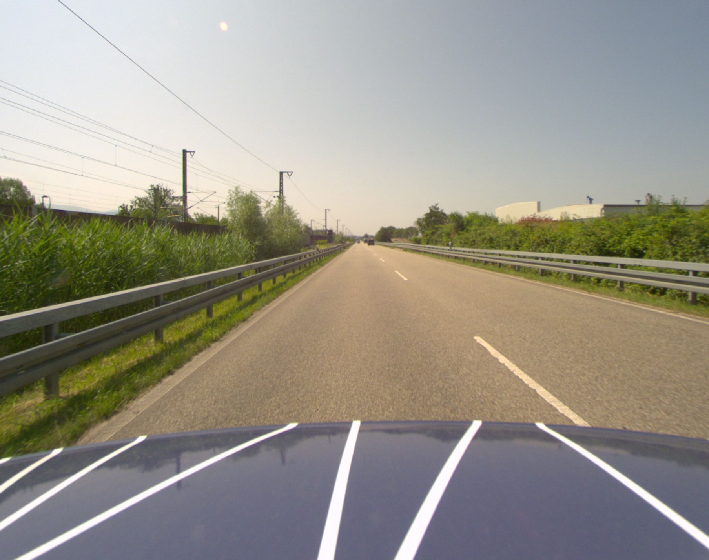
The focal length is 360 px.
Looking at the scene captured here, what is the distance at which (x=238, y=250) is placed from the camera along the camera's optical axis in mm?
14762

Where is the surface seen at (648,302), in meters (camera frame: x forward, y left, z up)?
(8.27, -6.79, -0.48)

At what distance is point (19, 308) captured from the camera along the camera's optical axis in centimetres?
569

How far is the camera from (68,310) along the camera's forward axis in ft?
20.6

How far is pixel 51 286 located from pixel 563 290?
1183 cm

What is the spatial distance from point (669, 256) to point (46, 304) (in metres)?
13.6

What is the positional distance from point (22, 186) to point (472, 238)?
50.7 metres

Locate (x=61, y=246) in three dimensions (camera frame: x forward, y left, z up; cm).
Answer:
(602, 491, 58)

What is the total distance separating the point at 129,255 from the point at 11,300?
10.3ft

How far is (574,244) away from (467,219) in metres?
15.1

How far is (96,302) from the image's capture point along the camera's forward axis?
6.53 m

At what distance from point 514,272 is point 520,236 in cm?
619

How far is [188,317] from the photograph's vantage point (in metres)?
6.17

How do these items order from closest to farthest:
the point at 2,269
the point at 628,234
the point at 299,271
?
the point at 2,269 < the point at 628,234 < the point at 299,271

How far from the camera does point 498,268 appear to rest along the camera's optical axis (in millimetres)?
17209

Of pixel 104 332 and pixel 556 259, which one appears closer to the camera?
pixel 104 332

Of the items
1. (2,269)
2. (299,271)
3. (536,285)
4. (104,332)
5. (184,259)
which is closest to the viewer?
(2,269)

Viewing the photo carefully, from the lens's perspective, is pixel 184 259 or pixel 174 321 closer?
pixel 174 321

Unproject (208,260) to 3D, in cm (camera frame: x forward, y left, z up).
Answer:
(1197, 485, 66)

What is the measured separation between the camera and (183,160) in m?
44.5

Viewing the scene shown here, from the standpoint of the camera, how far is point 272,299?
10013mm

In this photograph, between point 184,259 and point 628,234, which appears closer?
point 184,259

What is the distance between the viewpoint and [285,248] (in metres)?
21.2
